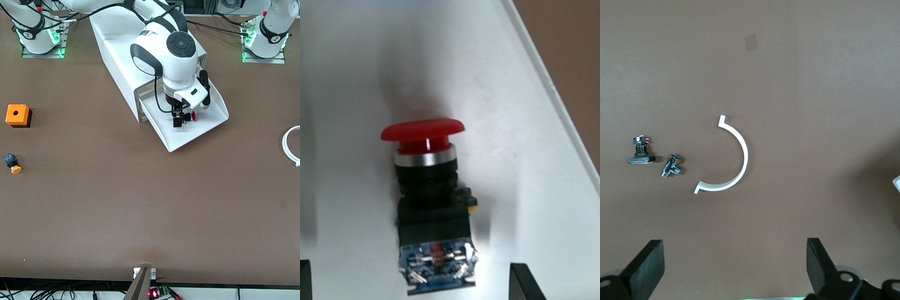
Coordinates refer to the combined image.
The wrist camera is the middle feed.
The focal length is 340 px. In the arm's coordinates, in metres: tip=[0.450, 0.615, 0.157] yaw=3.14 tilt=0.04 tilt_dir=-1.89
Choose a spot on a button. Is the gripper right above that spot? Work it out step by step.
Button: pixel (429, 199)
Going straight down, the gripper lands at: (413, 270)
Offset right in the picture ≈ 0.009 m
Offset up in the picture ≈ 0.036 m
Picture right, in the arm's axes = (cos(yaw), sin(yaw)) = (cos(3.14), sin(3.14)) = (-1.000, 0.002)
Picture up, in the arm's axes = (-sin(yaw), cos(yaw)) = (-0.002, -1.000)
Move = offset right × picture right + offset up × picture up = 0.009 × (-1.000, 0.002) + 0.036 × (-0.002, -1.000) = (-0.009, -0.036) m
Goal = tip + move = (0.450, 0.615) + (-0.009, -0.036) = (0.441, 0.579) m
Length of the move = √((-0.009)² + (-0.036)²) = 0.037 m
Lined up (within 0.02 m)? 0.037 ≥ 0.02, so no
